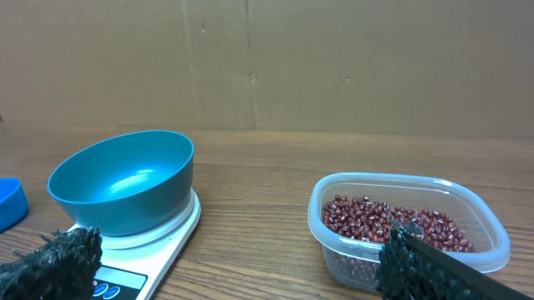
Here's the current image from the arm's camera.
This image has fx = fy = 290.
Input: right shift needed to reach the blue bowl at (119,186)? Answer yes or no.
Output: no
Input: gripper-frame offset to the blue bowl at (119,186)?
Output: left: 17.7 cm, then down: 16.2 cm, then forward: 27.1 cm
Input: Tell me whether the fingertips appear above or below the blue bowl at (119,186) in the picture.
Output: below
